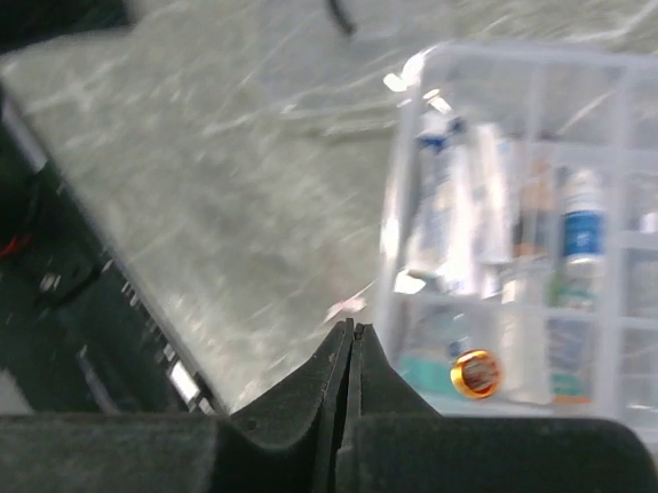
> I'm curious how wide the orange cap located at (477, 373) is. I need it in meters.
Somewhere near 0.027 m.
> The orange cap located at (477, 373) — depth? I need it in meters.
Its depth is about 0.265 m.
